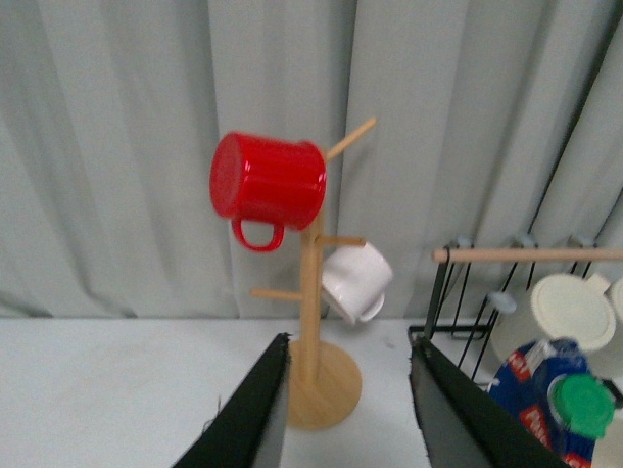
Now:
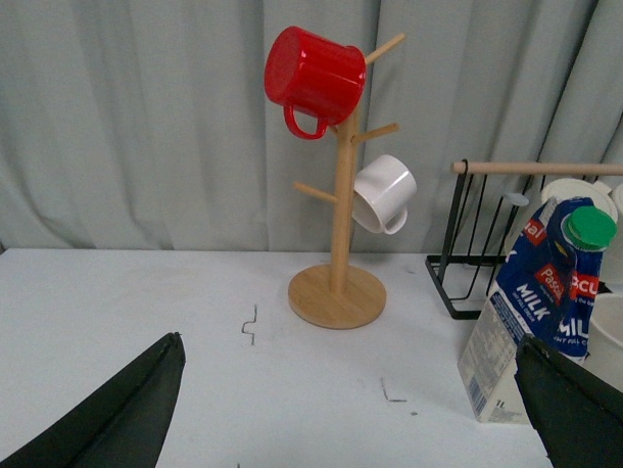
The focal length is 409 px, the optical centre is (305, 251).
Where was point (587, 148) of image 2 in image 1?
[584, 222]
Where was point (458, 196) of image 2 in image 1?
[440, 279]
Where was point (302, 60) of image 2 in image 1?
[247, 174]
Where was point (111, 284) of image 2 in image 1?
[64, 368]
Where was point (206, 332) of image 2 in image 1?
[162, 435]
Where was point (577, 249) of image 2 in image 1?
[566, 431]
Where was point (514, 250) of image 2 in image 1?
[497, 378]
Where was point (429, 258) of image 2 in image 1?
[412, 328]
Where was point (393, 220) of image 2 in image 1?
[368, 307]
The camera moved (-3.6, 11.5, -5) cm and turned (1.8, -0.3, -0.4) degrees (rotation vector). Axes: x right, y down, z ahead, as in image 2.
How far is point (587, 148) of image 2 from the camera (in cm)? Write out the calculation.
In image 1: (584, 222)
Lens distortion: small
With the camera's turn undone = (584, 222) rotated by (-1.8, 0.3, 0.4) degrees = (587, 237)
Parallax in y = 237 - 148 = 89 px
Pixels from centre = 237 - 251 = -14 px
Depth = (focal length * move down - pixels from centre * move ahead) / parallax = (409 * 11.5 - (-14) * (-5)) / 89 = (4703.5 - 70) / 89 = 4633.5 / 89 = 52.1 cm
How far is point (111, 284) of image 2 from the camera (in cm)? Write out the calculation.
In image 1: (64, 368)
Lens distortion: small
With the camera's turn undone = (64, 368) rotated by (-1.8, 0.3, 0.4) degrees = (64, 380)
Parallax in y = 380 - 284 = 96 px
Pixels from centre = 380 - 251 = 129 px
Depth = (focal length * move down - pixels from centre * move ahead) / parallax = (409 * 11.5 - 129 * (-5)) / 96 = (4703.5 - (-645)) / 96 = 5348.5 / 96 = 55.7 cm
